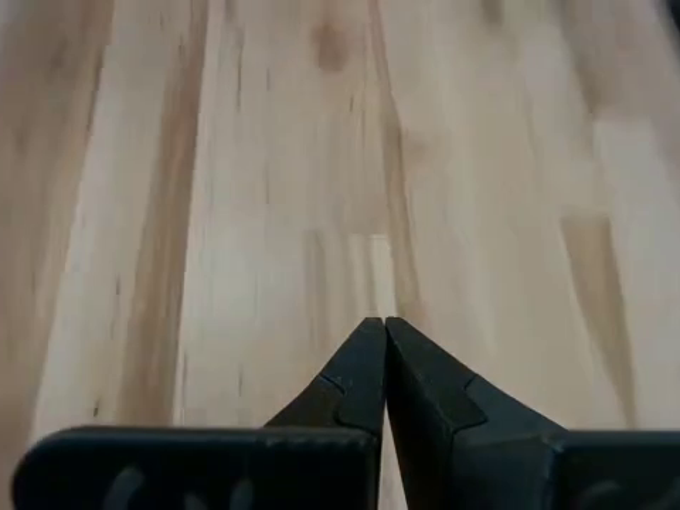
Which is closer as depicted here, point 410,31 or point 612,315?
point 612,315

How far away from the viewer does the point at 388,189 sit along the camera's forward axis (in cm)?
22.0

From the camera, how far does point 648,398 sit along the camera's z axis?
20.7 centimetres

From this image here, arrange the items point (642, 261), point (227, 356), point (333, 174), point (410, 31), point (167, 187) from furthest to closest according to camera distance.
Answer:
point (410, 31)
point (642, 261)
point (333, 174)
point (167, 187)
point (227, 356)

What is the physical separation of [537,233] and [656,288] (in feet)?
0.229

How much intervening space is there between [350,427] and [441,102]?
0.733 feet

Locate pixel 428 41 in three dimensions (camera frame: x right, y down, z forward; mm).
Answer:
(51, -123, 264)

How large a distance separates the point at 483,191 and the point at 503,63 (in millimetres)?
95

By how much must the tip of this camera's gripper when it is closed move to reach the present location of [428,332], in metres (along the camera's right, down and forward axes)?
(0.026, 0.013, 0.087)

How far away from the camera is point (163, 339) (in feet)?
0.565

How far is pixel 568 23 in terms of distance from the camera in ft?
0.985

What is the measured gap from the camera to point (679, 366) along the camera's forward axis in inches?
8.54

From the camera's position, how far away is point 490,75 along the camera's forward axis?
265 millimetres

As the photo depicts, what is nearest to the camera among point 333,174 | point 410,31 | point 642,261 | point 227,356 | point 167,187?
point 227,356

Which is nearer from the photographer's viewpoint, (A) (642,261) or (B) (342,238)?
(B) (342,238)

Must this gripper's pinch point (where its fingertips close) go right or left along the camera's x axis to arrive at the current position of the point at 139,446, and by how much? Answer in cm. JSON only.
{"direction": "left", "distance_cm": 2.7}

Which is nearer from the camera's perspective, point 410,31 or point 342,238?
point 342,238

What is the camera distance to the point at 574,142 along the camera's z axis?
0.259m

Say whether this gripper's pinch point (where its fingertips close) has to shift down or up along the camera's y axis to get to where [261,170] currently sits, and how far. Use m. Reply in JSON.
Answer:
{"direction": "up", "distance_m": 0.058}

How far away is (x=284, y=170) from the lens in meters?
0.211

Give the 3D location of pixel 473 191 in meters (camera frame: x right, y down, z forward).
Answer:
(0.067, -0.032, 0.230)

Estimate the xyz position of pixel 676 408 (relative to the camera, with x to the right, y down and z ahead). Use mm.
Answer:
(156, 71, 208)

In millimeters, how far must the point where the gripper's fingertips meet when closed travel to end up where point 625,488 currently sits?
74

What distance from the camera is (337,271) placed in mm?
198

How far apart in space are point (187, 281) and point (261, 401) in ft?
0.181

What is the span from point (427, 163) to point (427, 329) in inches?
3.35

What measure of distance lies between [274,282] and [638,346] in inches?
6.89
